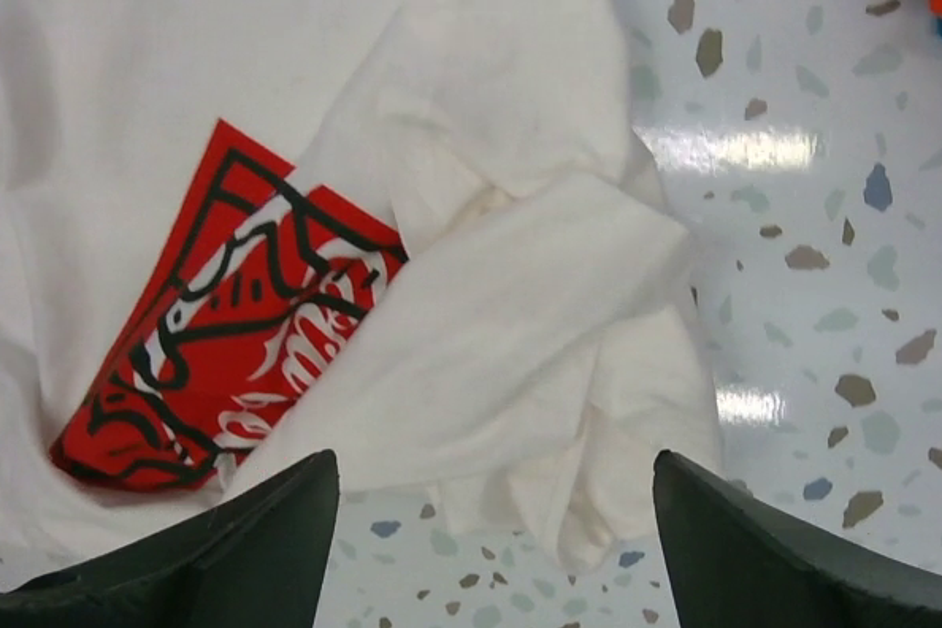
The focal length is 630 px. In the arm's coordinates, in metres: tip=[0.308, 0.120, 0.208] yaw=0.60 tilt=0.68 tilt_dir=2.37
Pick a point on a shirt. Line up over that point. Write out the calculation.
Shirt: pixel (501, 333)
Going straight down, the gripper lands at: (545, 367)
Offset right in the picture ≈ -0.019 m
Offset up in the picture ≈ 0.014 m
Picture right, in the arm's axes = (cos(yaw), sin(yaw)) = (cos(0.60), sin(0.60)) = (0.825, 0.565)
Picture up, in the arm's axes = (-sin(yaw), cos(yaw)) = (-0.565, 0.825)
Move = offset right * picture right + offset up * picture up = -0.019 * (0.825, 0.565) + 0.014 * (-0.565, 0.825) = (-0.024, 0.001) m
New position = tip + move = (0.308, 0.120) + (-0.024, 0.001) = (0.284, 0.121) m
Length of the move = sqrt((-0.024)^2 + 0.001^2) = 0.024 m
Lined up before moving (within 0.02 m)? 0.024 >= 0.02, so no
